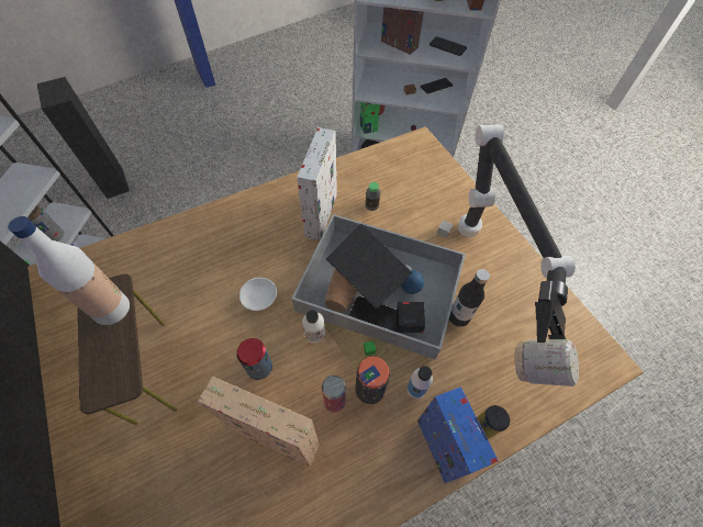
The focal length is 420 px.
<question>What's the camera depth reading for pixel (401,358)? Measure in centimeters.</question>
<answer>108.5 centimeters</answer>
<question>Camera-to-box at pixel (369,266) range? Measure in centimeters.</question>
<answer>109.3 centimeters</answer>
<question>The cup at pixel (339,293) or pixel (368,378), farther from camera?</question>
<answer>the cup at pixel (339,293)</answer>
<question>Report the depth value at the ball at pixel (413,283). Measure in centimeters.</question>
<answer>113.1 centimeters</answer>
